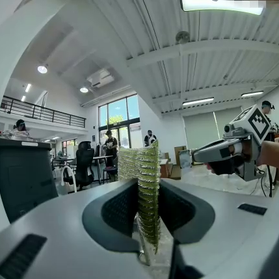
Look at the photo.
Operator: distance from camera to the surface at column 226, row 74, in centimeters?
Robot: 179.8 cm or so.
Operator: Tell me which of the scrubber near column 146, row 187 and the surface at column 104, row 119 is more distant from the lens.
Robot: That's the surface at column 104, row 119.
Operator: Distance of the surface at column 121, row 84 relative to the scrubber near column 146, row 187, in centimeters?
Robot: Around 625.4 cm, point to point.
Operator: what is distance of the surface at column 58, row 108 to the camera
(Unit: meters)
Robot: Somewhere near 4.821 m.
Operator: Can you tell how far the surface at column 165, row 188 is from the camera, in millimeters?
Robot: Looks like 82 mm.
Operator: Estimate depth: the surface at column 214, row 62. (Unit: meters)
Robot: About 1.484 m from the camera.
